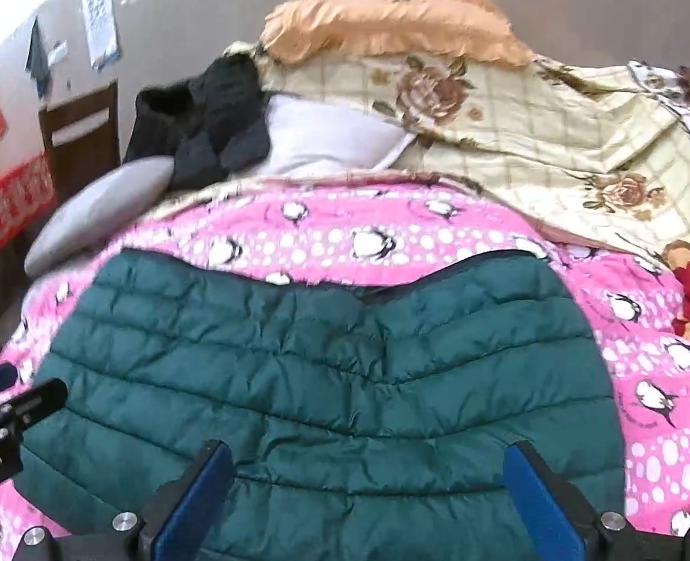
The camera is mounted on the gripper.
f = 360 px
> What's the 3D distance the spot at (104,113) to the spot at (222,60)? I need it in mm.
About 628 mm
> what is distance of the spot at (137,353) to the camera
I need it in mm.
About 234 mm
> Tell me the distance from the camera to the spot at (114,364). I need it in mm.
About 230 mm
